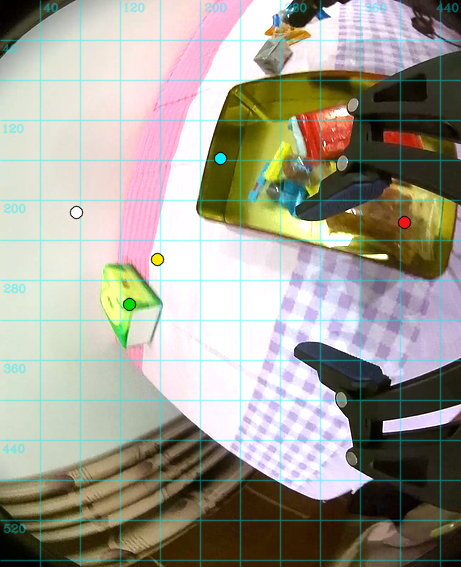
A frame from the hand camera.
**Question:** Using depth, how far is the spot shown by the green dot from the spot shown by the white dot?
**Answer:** approx. 23.1 centimeters

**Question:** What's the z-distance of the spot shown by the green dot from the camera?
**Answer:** approx. 30.0 centimeters

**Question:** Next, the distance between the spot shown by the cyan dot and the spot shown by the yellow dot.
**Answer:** approx. 19.4 centimeters

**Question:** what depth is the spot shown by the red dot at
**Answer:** approx. 11.3 centimeters

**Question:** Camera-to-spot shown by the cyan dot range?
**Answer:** approx. 21.3 centimeters

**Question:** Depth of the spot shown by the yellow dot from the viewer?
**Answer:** approx. 33.8 centimeters

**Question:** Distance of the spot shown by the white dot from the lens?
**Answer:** approx. 32.4 centimeters

